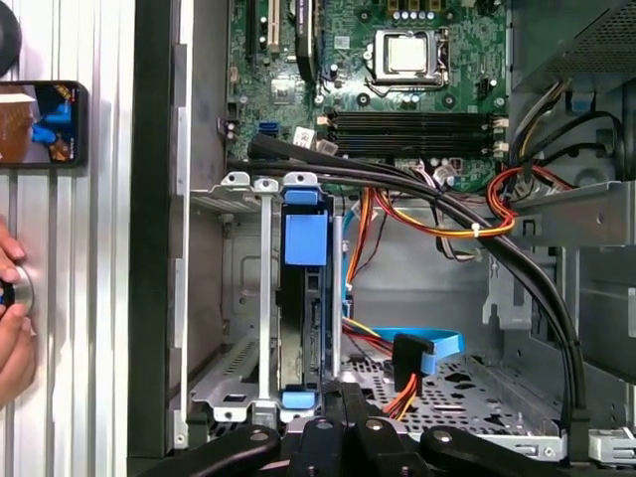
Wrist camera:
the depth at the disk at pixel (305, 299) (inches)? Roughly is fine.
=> 8
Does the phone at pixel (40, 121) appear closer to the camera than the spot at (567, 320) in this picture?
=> No.
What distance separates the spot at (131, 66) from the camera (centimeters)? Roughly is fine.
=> 37
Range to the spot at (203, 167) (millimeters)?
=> 295
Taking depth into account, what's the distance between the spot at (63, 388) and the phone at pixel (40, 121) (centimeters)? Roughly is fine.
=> 25
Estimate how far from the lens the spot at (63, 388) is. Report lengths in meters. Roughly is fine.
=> 0.37
